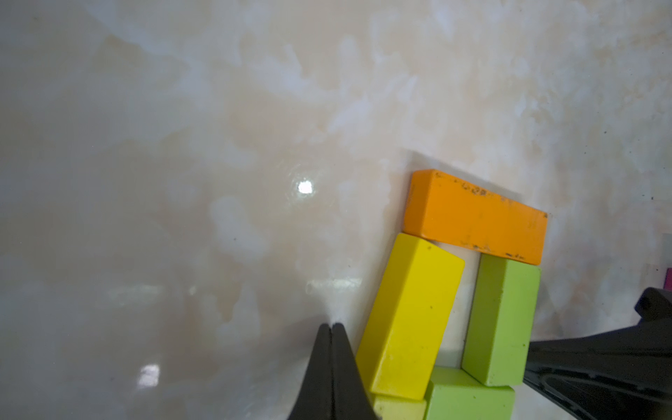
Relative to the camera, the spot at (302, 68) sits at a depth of 9.2 centimeters.
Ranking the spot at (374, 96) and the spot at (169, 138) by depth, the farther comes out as the spot at (374, 96).
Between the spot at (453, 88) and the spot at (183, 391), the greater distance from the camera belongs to the spot at (453, 88).
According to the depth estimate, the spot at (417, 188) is 10.6 centimeters from the camera.
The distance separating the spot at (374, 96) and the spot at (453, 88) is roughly 4.8 centimeters.
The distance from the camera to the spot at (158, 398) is 7.8 centimeters.
